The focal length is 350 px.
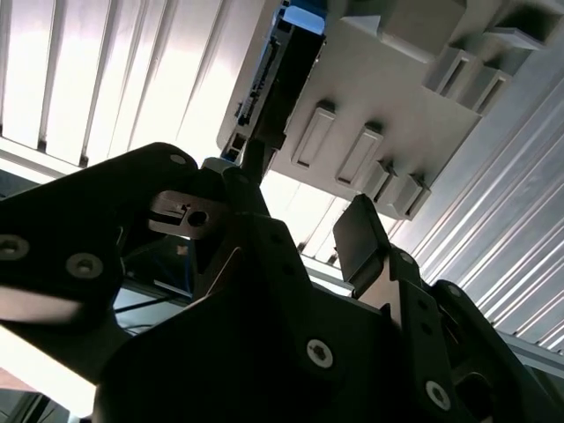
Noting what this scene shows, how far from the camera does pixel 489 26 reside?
0.894ft

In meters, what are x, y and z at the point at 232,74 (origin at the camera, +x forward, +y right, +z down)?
(0.299, -0.042, -0.116)

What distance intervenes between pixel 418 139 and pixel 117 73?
274 millimetres

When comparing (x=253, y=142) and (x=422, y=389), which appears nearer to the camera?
(x=422, y=389)

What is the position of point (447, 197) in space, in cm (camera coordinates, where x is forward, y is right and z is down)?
(35.5, 17.0, -1.2)

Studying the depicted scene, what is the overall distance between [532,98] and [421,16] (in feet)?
0.738

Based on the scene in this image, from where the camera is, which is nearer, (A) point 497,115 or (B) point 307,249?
(A) point 497,115

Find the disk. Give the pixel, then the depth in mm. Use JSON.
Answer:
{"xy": [274, 66], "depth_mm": 152}

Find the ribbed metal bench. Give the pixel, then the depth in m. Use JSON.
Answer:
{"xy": [107, 70], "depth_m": 0.299}

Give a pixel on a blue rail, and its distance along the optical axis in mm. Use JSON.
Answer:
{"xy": [303, 15], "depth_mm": 133}

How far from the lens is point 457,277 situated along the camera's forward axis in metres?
0.407

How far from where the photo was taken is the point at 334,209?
1.195 feet

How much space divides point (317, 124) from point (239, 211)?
0.226 m

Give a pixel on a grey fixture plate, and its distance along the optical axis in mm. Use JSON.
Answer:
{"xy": [388, 122], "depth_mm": 311}

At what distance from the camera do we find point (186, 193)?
3.96 inches

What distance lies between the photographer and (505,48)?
28.1 cm

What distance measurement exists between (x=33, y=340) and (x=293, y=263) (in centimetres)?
5.3

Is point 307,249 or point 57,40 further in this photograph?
point 307,249

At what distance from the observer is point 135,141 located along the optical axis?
33.1 cm

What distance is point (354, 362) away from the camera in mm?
74

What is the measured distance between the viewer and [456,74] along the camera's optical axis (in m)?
0.273
